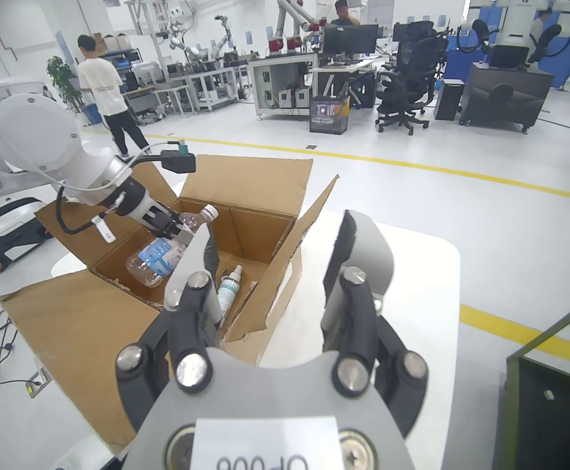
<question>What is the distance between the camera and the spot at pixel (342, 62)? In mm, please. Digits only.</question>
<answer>2884</answer>
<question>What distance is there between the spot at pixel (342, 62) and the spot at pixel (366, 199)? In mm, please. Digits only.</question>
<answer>2449</answer>
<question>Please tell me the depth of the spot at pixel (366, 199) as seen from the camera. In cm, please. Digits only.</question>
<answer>164.9</answer>
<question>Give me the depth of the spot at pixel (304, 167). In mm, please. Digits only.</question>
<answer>363</answer>
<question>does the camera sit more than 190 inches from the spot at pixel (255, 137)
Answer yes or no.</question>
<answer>no</answer>
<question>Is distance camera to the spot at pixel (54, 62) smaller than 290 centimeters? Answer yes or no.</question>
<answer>no</answer>
